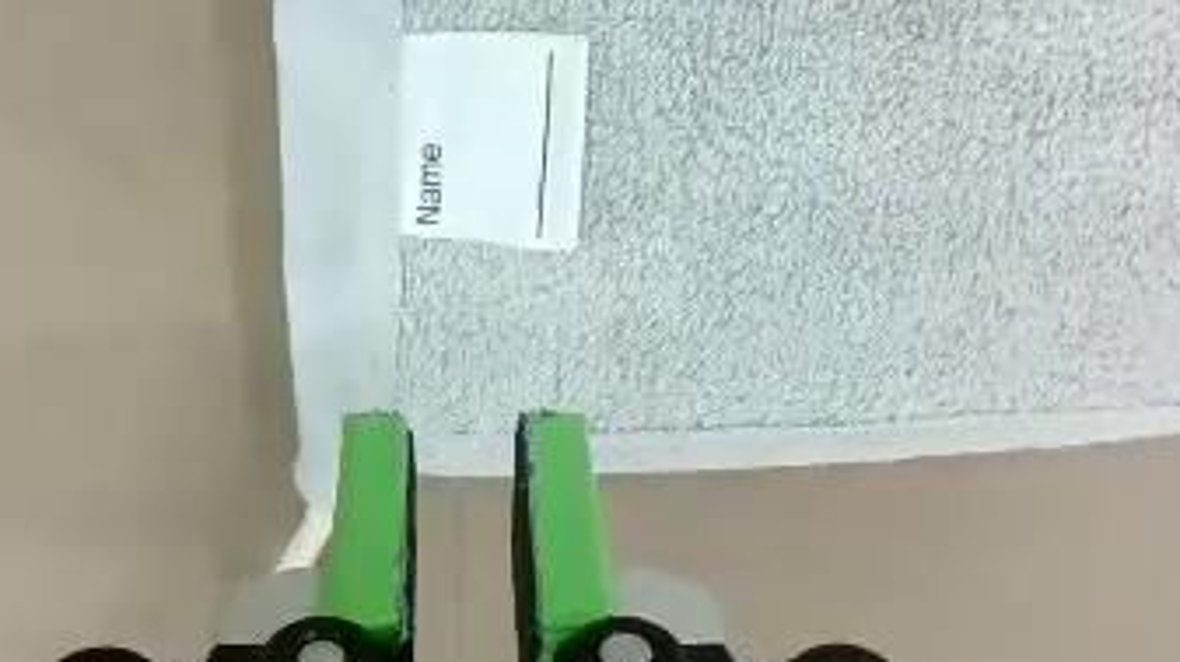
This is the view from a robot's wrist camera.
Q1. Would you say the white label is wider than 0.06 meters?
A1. No.

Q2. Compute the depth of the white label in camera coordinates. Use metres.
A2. Close to 0.178 meters.

